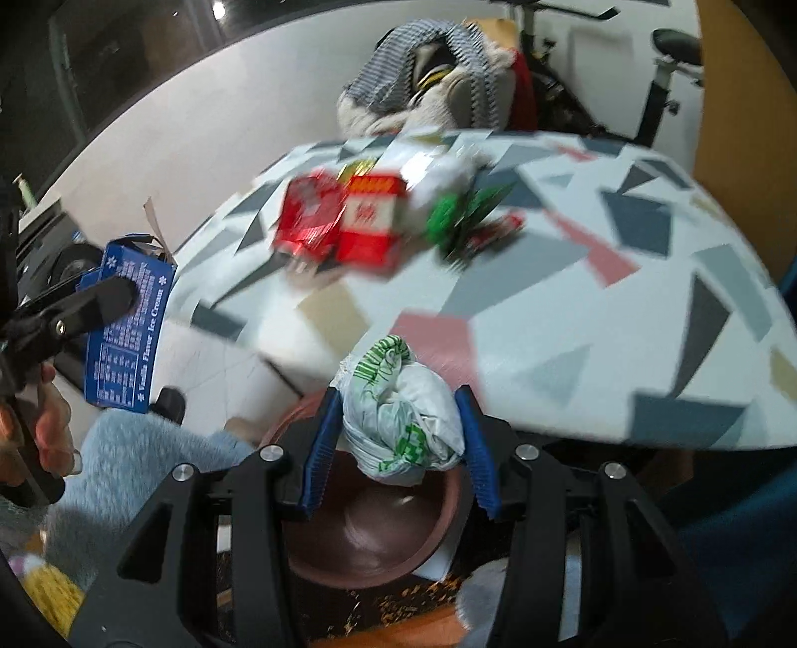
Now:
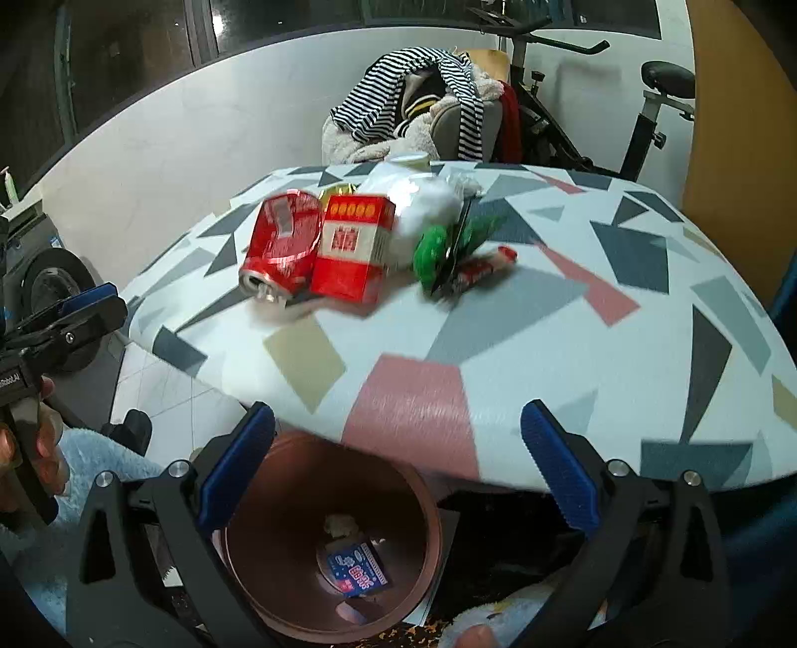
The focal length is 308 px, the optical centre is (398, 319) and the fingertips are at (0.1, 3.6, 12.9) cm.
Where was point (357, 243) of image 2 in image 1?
[376, 216]
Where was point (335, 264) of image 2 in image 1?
[358, 236]
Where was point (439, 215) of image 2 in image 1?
[448, 188]
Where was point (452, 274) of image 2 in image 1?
[462, 240]
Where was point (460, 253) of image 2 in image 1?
[469, 221]
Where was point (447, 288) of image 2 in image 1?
[459, 252]
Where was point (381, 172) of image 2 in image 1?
[396, 149]
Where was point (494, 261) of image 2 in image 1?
[503, 227]
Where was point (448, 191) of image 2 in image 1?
[456, 166]
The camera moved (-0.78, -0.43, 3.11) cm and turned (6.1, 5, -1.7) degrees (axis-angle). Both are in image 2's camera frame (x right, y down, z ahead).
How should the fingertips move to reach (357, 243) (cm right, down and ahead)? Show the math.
Match in image 1: (376, 216)
Lens distortion: small
With the camera's turn undone = (376, 216) rotated by (-6.1, -5, 1.7) degrees = (352, 250)
Parallax in y = 250 - 243 = 7 px, too small to triangulate
Estimated depth: about 23.8 cm
Right of the camera: about -3.3 cm
Down from the camera: about -6.1 cm
From the fingertips = (right, down, depth) - fingertips = (-3.3, -6.1, 23.8) - (0.1, 3.6, 12.9) = (-3.4, -9.7, 10.9) cm
Is that point where the fingertips would close? no
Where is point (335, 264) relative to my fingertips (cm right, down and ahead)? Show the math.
Match in image 1: (358, 236)
Lens distortion: small
With the camera's turn undone = (358, 236) rotated by (-6.1, -5, 1.7) degrees = (334, 268)
Parallax in y = 268 - 264 = 4 px, too small to triangulate
Estimated depth: about 24.7 cm
Right of the camera: about -5.2 cm
Down from the camera: about -4.5 cm
From the fingertips = (right, down, depth) - fingertips = (-5.2, -4.5, 24.7) - (0.1, 3.6, 12.9) = (-5.3, -8.1, 11.8) cm
Is that point where the fingertips would close? no
